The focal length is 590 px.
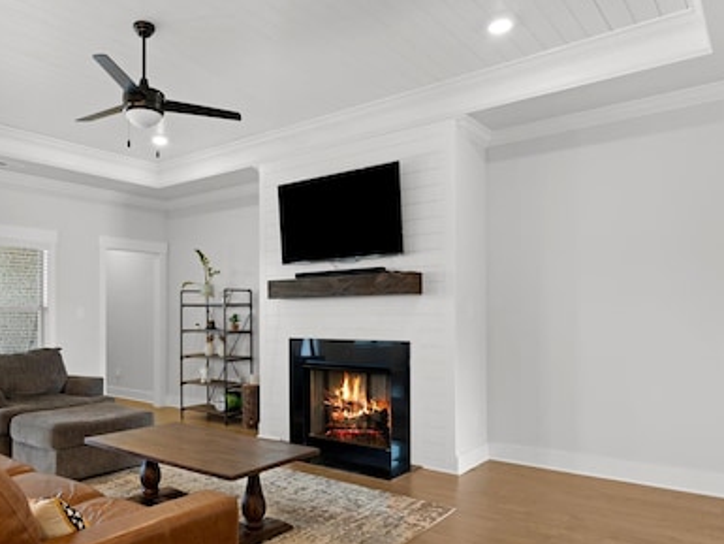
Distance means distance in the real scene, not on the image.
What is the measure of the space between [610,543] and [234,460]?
6.84 feet

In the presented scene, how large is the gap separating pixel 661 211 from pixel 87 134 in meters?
4.80

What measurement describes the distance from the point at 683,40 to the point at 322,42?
2.13 meters

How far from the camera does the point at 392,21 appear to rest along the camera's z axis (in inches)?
142

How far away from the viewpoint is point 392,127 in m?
4.87

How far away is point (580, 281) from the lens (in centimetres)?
472

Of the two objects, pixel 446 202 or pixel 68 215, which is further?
pixel 68 215

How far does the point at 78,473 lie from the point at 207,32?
3087 mm

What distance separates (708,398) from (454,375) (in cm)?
167

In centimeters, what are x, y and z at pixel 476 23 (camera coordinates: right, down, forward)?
(65, -145, 369)

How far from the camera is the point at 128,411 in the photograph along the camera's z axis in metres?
4.41

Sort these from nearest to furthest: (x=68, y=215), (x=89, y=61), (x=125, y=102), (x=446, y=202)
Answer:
(x=125, y=102) → (x=89, y=61) → (x=446, y=202) → (x=68, y=215)

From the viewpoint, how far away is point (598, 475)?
178 inches

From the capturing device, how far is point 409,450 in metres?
4.65

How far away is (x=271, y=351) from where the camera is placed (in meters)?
5.48

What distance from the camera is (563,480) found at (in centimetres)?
439

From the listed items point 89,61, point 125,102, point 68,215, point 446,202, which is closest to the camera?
point 125,102

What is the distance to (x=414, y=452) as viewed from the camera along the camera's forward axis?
4.67m

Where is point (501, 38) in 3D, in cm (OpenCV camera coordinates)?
(84, -143, 391)

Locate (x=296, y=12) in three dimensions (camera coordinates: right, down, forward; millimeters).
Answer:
(-387, -1452, 3421)

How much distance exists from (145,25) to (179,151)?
107 inches

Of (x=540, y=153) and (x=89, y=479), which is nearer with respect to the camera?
(x=89, y=479)
